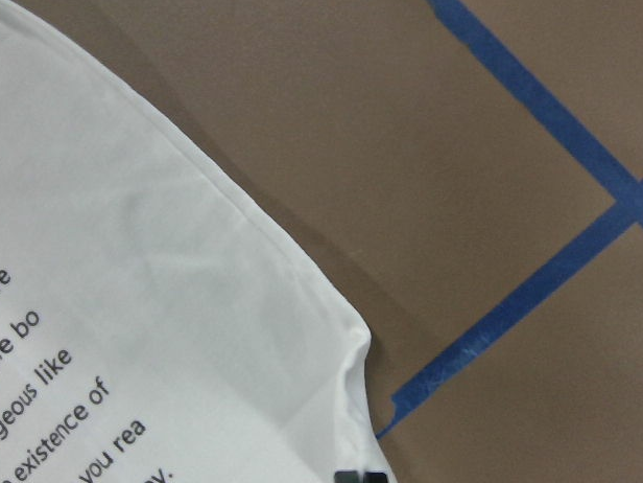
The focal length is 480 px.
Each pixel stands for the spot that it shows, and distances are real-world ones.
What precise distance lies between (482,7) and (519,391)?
0.146 metres

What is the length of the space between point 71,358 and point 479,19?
215 mm

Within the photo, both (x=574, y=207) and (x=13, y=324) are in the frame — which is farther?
(x=13, y=324)

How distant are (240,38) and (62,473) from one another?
20.0 centimetres

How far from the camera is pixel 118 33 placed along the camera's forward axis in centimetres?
20.2

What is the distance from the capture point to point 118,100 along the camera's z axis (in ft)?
0.661

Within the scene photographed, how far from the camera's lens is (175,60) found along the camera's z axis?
0.199 metres

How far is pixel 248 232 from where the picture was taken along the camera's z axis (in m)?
0.194

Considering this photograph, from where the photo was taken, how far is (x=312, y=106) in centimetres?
19.2

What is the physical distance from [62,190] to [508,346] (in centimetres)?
19.5

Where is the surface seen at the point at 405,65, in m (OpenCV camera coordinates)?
(0.032, -0.068, 0.186)

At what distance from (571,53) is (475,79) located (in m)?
0.035

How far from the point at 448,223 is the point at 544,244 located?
3.6 centimetres

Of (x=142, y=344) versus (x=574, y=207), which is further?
(x=142, y=344)

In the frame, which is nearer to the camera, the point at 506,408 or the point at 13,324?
the point at 506,408

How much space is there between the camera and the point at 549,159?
18.0 centimetres

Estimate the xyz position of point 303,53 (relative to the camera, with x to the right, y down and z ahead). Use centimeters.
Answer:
(-0.7, -7.4, 19.1)

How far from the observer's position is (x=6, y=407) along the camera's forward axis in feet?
0.696

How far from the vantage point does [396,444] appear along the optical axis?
0.195m

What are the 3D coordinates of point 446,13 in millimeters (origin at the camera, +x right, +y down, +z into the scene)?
(47, -86, 182)

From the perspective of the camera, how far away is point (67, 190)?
207mm
